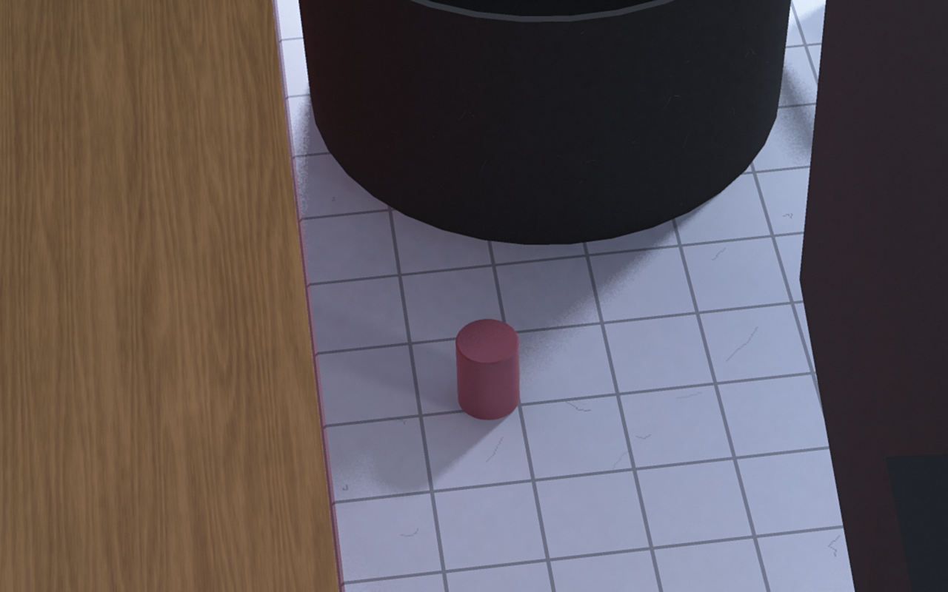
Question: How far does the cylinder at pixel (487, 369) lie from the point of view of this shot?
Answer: 941 millimetres

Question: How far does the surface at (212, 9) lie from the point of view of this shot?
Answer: 2243 millimetres

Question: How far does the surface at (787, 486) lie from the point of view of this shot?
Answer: 937 millimetres

